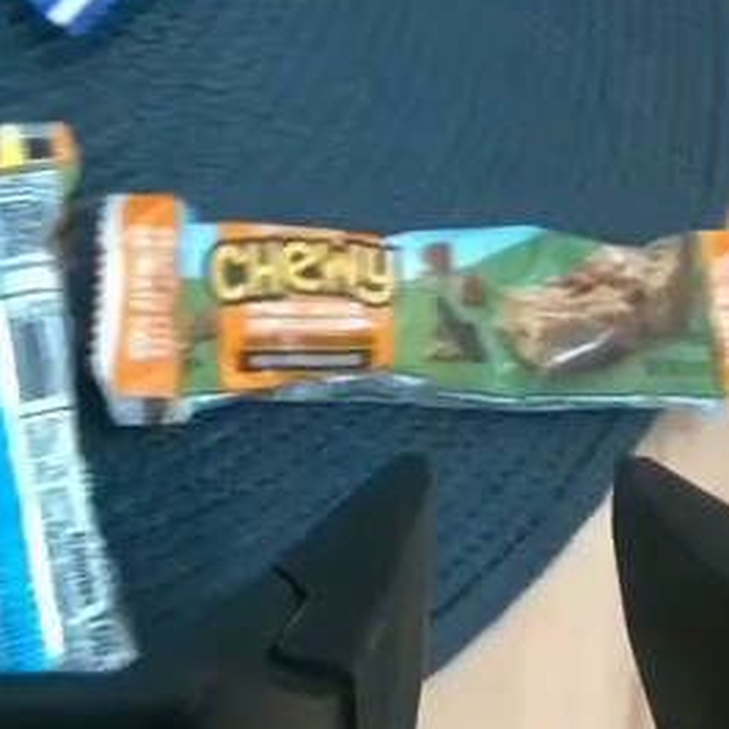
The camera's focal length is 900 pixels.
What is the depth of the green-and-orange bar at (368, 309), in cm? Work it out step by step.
Actual size ≈ 12.4 cm
Opposite edges: (103, 309), (724, 309)
Size in pixels = 724 - 103 = 621 px
Distance = focal length · actual size / size in pixels = 900 · 12.4 / 621 = 18.0 cm
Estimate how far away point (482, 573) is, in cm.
17.3
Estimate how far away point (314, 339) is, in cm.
15.8
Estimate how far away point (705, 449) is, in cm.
19.9
